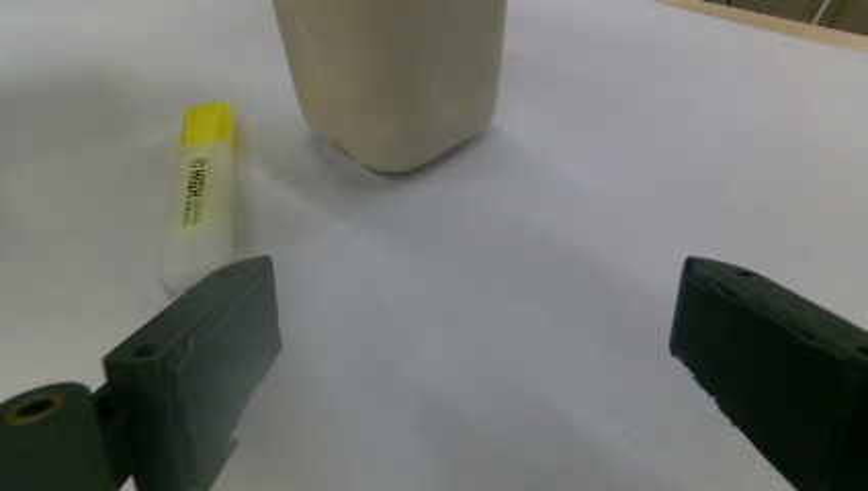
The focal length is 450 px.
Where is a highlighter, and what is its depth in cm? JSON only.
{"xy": [197, 250], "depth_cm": 15.8}
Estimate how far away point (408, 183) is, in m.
0.203
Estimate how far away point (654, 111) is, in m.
0.242
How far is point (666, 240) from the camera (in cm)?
17.6
